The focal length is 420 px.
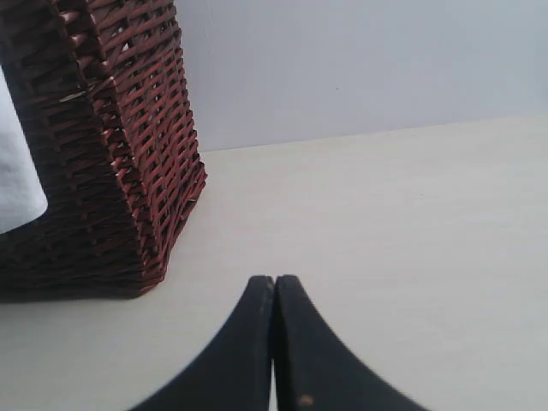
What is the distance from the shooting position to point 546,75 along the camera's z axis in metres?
0.627

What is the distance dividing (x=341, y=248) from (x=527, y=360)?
0.601 feet

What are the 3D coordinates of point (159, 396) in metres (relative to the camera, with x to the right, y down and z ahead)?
(-0.017, 0.031, 0.063)

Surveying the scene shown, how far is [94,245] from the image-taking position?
1.250 feet

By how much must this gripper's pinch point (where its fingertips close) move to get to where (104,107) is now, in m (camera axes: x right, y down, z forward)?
(-0.125, -0.093, 0.196)

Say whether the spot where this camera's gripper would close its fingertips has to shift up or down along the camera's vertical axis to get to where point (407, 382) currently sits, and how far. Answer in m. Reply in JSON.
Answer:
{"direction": "down", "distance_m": 0.105}

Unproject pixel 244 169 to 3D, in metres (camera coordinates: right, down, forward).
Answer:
(-0.041, -0.028, 0.615)

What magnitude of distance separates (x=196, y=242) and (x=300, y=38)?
32.5cm

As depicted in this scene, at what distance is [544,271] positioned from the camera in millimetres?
380

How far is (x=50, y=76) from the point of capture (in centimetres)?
29.4

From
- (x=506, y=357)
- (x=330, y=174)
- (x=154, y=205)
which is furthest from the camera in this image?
(x=330, y=174)

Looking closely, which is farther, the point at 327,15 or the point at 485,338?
the point at 327,15

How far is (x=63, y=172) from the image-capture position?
33.8 cm

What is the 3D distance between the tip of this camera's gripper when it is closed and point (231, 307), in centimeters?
27.4

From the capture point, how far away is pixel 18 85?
0.295m

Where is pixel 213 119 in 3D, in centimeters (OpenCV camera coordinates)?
(-9.2, -10.9, 66.2)

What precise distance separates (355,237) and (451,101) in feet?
1.071

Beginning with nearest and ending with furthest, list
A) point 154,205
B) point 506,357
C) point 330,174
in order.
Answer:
point 506,357, point 154,205, point 330,174

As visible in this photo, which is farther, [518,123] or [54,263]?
[518,123]

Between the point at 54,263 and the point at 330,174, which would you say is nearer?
the point at 54,263

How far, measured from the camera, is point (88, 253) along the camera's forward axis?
0.387 metres

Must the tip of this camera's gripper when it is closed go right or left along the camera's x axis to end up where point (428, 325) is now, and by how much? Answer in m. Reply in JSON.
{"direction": "right", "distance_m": 0.126}

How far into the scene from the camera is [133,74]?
0.351 m

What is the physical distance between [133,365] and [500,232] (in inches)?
14.47

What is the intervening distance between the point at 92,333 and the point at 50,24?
9.93 inches

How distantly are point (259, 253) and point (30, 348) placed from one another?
22.0 centimetres

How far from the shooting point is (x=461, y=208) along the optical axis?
476 millimetres
